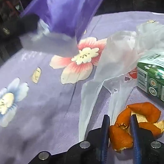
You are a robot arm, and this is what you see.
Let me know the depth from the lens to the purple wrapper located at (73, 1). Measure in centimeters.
The purple wrapper located at (73, 1) sits about 9.5 centimeters away.
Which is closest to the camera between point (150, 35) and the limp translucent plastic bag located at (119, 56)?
Point (150, 35) is in front.
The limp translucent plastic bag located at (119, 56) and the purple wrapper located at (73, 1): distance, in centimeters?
My estimate is 14.7 centimeters.
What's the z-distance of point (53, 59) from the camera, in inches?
Its depth is about 12.8 inches.
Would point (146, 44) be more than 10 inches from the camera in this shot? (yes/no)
No.
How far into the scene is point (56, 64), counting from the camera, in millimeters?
Approximately 303 millimeters.
